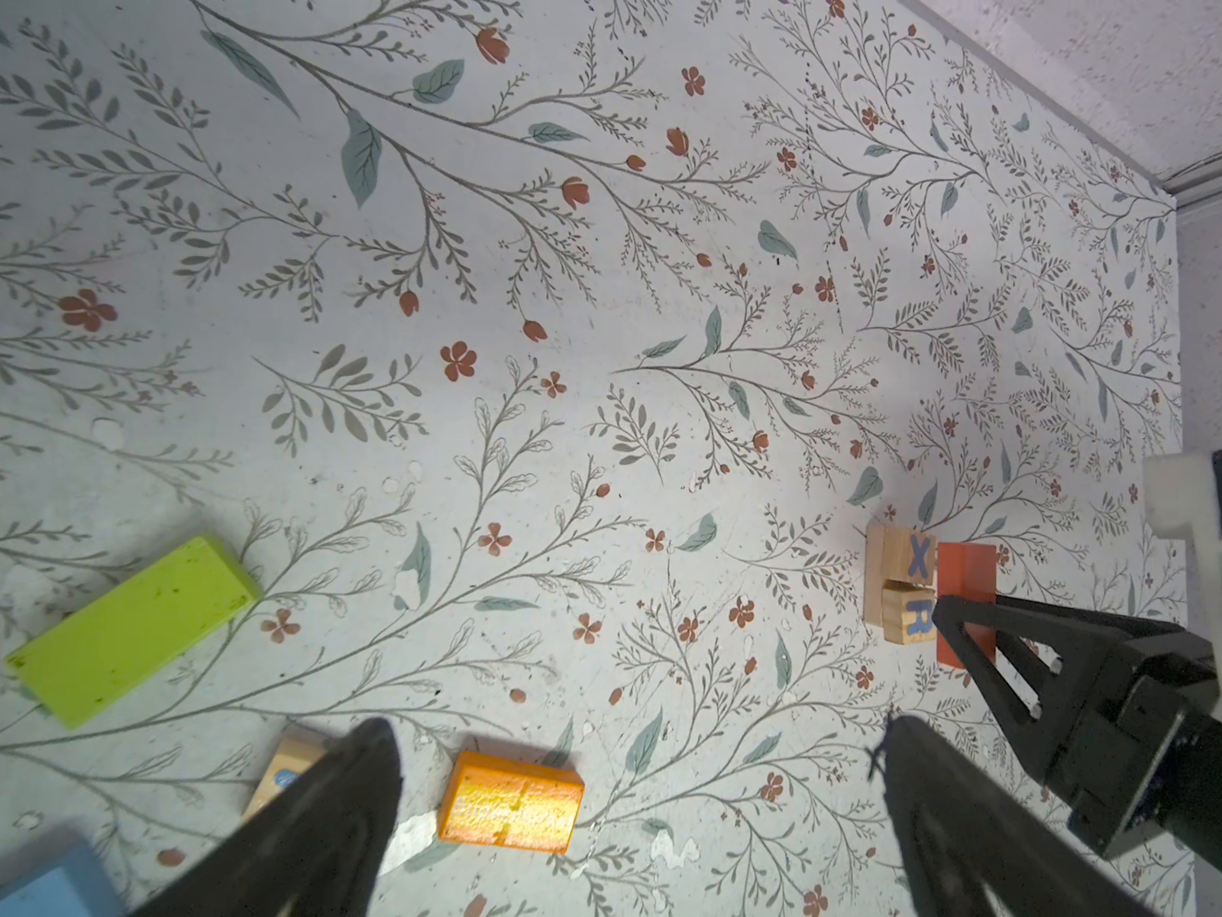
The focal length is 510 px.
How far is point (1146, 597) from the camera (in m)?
0.485
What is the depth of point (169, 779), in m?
0.189
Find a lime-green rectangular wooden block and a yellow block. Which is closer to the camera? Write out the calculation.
Lime-green rectangular wooden block: pixel (117, 641), depth ≈ 17.5 cm
Yellow block: pixel (509, 804), depth ≈ 22.4 cm
Depths: 17.5 < 22.4
Answer: lime-green rectangular wooden block
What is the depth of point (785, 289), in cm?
32.6
